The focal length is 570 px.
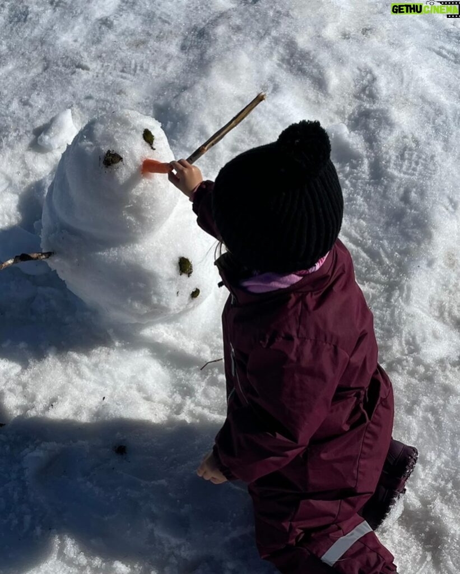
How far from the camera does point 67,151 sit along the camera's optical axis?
1.36 metres

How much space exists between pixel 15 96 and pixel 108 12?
56cm

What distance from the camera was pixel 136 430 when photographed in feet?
5.26

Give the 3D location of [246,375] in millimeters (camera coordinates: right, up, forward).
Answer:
(35, -193, 1235)

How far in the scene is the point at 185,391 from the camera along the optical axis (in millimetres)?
1676

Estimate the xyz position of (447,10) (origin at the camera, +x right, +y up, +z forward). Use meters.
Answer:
(0.92, 1.17, 2.41)

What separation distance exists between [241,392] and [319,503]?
321 millimetres

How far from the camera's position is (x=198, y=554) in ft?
4.76

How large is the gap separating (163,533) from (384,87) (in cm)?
170

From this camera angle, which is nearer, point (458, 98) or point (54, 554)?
point (54, 554)

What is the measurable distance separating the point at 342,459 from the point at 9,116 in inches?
64.9

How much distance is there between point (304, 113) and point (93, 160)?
1073 millimetres

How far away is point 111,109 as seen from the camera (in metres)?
2.07

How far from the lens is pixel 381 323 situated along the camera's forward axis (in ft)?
5.71

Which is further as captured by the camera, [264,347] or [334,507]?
[334,507]

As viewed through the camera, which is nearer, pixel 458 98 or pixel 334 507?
pixel 334 507

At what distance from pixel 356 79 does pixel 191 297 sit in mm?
1166

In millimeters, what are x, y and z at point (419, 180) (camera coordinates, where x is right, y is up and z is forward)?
(643, 360, 1921)

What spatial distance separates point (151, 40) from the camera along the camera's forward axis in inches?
88.4

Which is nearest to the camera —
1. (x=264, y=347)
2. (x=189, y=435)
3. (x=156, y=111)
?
(x=264, y=347)

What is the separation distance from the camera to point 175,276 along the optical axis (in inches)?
58.2

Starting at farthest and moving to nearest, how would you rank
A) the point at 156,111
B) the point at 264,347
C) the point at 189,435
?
the point at 156,111, the point at 189,435, the point at 264,347

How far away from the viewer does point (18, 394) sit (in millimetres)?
1620
